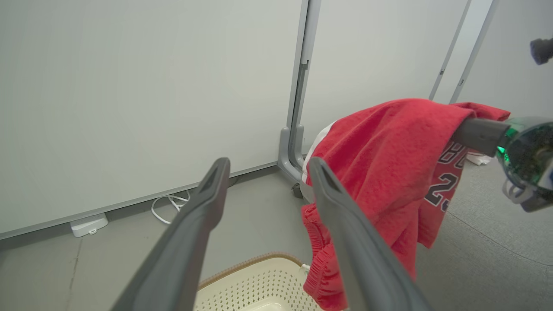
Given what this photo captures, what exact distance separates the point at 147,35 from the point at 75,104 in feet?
0.790

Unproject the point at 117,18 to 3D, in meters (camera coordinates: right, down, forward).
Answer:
(-0.363, -0.299, 0.459)

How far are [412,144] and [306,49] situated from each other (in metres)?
0.702

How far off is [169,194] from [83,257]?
0.282 m

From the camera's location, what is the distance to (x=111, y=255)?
1.903 ft

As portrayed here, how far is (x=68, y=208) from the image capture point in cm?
57.8

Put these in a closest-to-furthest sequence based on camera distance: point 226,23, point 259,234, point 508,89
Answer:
1. point 226,23
2. point 259,234
3. point 508,89

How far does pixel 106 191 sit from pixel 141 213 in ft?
0.485

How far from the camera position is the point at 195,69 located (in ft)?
1.957

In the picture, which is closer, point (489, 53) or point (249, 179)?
point (249, 179)

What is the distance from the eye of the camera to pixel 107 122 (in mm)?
539

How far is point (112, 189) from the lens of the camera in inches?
24.47

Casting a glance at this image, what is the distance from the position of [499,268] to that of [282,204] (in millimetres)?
620

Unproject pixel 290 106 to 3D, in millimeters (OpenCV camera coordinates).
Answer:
(57, -175, 845)

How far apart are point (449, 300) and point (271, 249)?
44.1 centimetres

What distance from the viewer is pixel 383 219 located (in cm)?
17.6

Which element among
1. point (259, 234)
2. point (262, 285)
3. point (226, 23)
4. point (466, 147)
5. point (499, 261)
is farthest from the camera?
point (259, 234)

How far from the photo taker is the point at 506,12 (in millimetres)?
976

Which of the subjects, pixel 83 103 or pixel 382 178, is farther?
pixel 83 103

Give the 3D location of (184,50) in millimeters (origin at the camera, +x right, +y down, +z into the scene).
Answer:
(-249, -269, 560)

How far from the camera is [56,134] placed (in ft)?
1.608

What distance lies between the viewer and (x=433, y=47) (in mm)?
1128

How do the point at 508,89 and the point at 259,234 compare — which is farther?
the point at 508,89
